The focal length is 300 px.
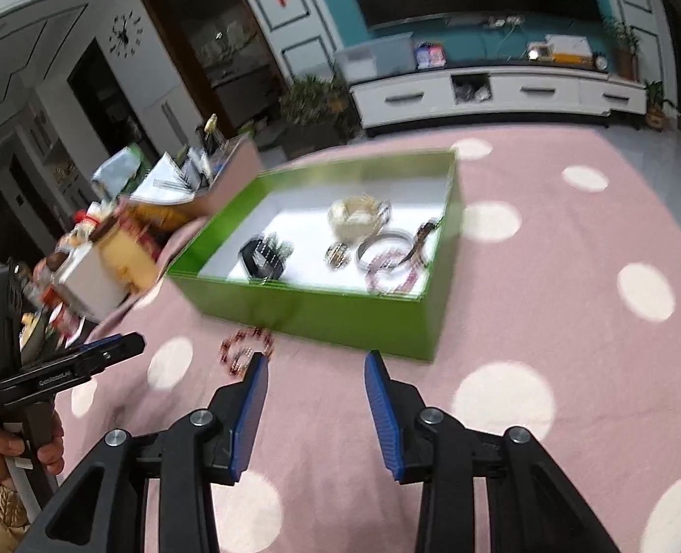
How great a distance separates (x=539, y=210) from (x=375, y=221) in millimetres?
191

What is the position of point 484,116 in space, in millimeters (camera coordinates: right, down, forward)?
(880, -958, 1486)

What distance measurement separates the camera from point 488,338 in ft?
0.678

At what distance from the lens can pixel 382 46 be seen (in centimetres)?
134.2

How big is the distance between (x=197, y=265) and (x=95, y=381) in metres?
0.248

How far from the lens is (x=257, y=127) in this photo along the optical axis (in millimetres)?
3154

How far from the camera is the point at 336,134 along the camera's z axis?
167.1cm

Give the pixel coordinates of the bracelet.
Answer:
(244, 350)

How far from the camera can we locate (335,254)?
1.045 feet

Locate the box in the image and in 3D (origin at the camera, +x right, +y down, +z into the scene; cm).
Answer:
(323,308), at (-1.2, 2.2, 20.6)

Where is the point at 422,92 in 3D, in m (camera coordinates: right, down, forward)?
(0.491, -1.068, 1.476)

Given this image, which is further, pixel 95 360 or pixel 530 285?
pixel 530 285

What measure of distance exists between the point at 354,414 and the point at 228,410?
0.140 metres

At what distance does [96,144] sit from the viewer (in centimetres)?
254.7

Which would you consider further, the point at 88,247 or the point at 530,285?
the point at 88,247

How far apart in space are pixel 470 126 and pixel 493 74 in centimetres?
38.6

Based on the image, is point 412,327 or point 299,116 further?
point 299,116

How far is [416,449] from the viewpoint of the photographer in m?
0.068

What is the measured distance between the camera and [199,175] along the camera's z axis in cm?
51.4
